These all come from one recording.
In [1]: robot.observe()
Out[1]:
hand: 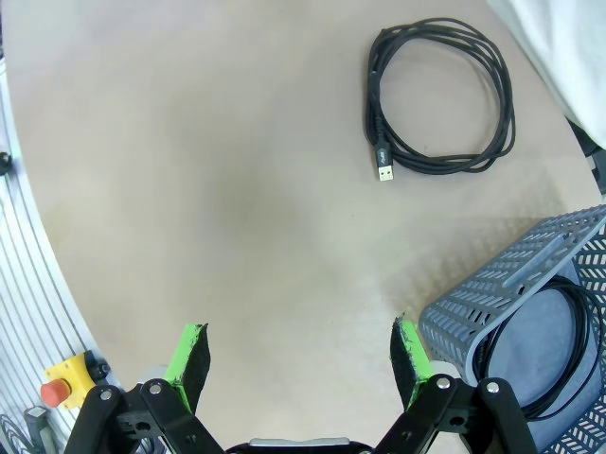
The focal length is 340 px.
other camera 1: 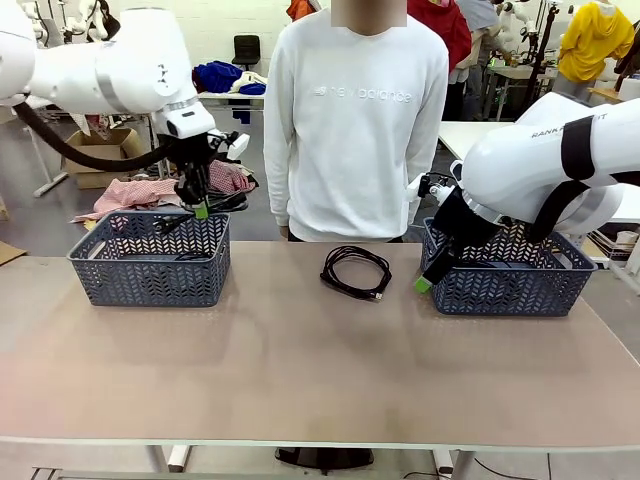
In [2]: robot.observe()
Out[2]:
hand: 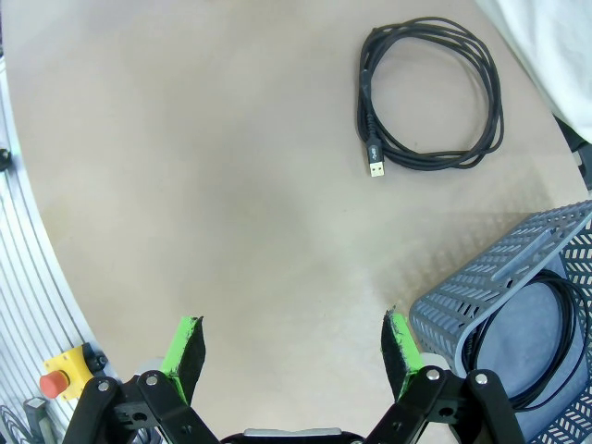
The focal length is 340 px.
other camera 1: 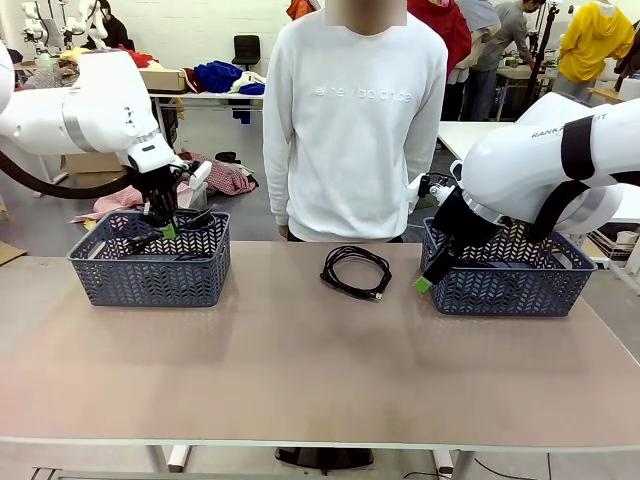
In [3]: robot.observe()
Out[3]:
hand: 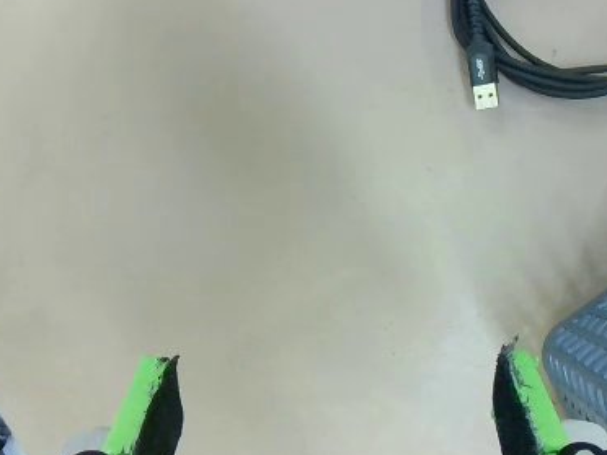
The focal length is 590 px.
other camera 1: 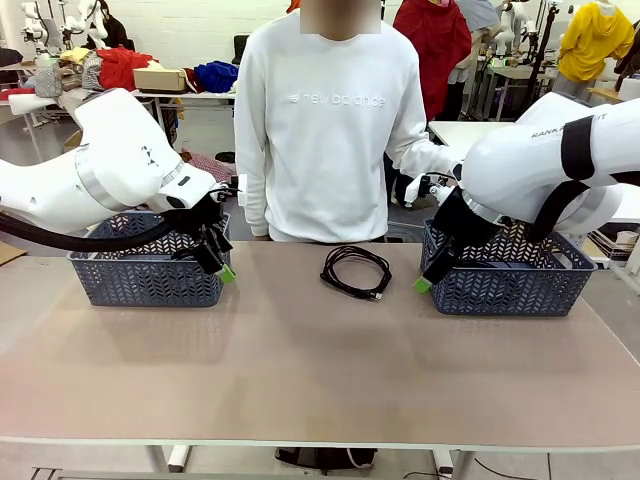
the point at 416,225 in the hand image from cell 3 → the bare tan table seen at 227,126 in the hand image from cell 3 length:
114 mm
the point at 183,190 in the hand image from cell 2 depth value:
310 mm
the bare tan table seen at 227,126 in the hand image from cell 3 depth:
311 mm
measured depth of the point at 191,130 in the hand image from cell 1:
311 mm
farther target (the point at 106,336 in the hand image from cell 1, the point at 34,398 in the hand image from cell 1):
the point at 34,398 in the hand image from cell 1
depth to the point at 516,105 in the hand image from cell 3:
302 mm
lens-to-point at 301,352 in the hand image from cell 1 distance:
307 mm
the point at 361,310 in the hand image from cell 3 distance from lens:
309 mm
